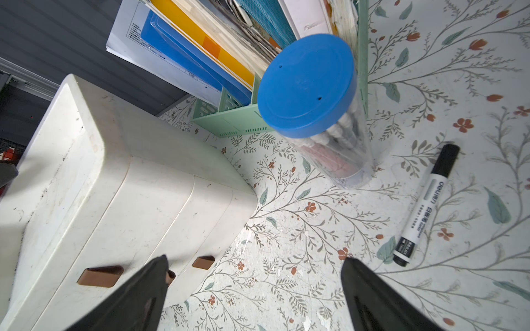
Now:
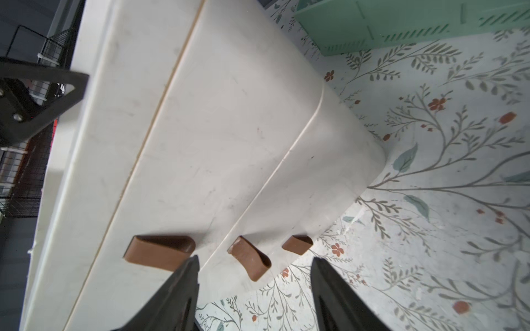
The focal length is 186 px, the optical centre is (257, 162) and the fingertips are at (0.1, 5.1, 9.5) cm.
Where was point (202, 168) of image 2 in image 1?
[127, 230]
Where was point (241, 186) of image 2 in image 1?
[151, 234]
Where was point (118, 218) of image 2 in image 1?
[78, 260]
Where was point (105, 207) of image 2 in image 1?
[72, 255]
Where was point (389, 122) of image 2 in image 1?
[254, 176]
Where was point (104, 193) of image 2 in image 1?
[73, 249]
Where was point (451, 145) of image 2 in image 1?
[278, 185]
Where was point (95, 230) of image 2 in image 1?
[64, 268]
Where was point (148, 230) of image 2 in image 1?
[94, 264]
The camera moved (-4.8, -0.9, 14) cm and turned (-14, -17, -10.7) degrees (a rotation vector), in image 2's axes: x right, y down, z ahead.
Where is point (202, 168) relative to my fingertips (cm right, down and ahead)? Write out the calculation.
Match in image 1: (127, 230)
Lens distortion: small
Corrected for the turn = (127, 230) rotated by (14, 17, 10.7) degrees = (196, 160)
Shift in y = 160 − 168 = -8 px, too small to triangulate
Depth by eye ≈ 9.2 cm
Right of the camera = (x − centre x) × depth / focal length = (202 − 257) × 9.2 / 186 = -2.7 cm
Down from the camera = (y − centre y) × depth / focal length = (168 − 162) × 9.2 / 186 = 0.3 cm
From the fingertips = (right, down, depth) − fingertips = (-2.7, 0.3, 9.2) − (0.1, 5.1, 9.5) = (-2.8, -4.8, -0.3) cm
Would the fingertips close on that exact spot? no
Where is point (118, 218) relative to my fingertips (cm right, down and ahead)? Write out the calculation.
Match in image 1: (78, 260)
Lens distortion: small
Corrected for the turn = (78, 260) rotated by (14, 17, 10.7) degrees = (163, 174)
Shift in x = 163 − 118 = 45 px
Pixels from centre = 163 − 257 = -94 px
Depth = (focal length × move right − pixels from centre × move ahead) / shift = (186 × (-4.8) − (-94) × 14) / 45 = (-892.8 − (-1316)) / 45 = 423.2 / 45 = 9.4 cm
Right of the camera ≈ -7.0 cm
Down from the camera ≈ 2.7 cm
From the fingertips = (right, down, depth) − fingertips = (-7.0, 2.7, 9.4) − (0.1, 5.1, 9.5) = (-7.1, -2.4, -0.1) cm
Would the fingertips close on that exact spot? no
